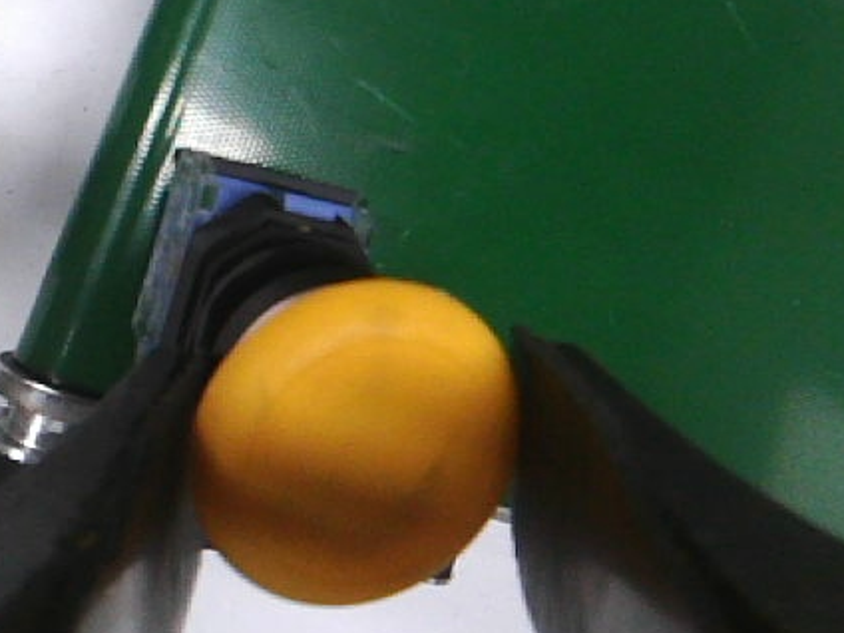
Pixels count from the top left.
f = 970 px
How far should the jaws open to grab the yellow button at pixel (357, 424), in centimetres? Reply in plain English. About 3.7 cm, judging by the image.
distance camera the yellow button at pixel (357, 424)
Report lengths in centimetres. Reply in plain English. The yellow button at pixel (357, 424) sits about 10.7 cm away.
